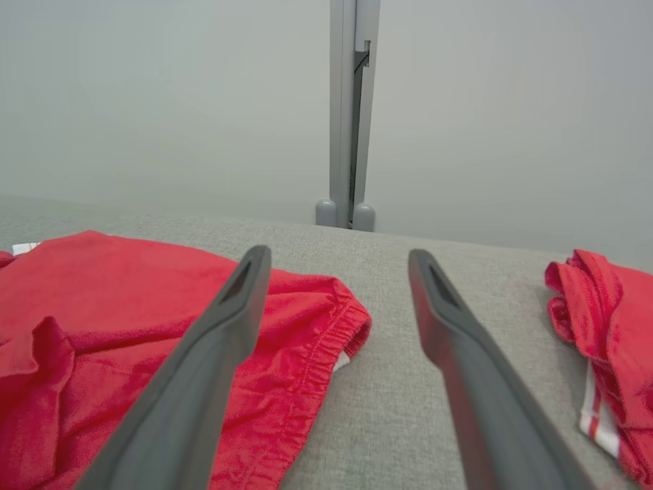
Q: Taking depth into account, what's the distance between the point at (432, 287) and the point at (457, 309)? A rough figure will do.
A: ~0.01 metres
Q: 0.4 metres — is the point at (575, 180) closer than that to the camera? Yes or no?
A: No
Q: What is the depth value of the point at (457, 309)? A rough figure will do.
A: ~0.08 metres
Q: Between the point at (539, 331) and the point at (118, 127), which is nearer the lens?
A: The point at (539, 331)
Q: Quick one: depth of the point at (86, 408)? A rough figure will do.
A: ~0.15 metres
Q: How far into the scene is the point at (59, 45), counting from the camera? A rough figure will do.
A: ~0.56 metres
Q: Compute the depth of the point at (432, 287) in camera coordinates. A rough figure will do.
A: ~0.09 metres
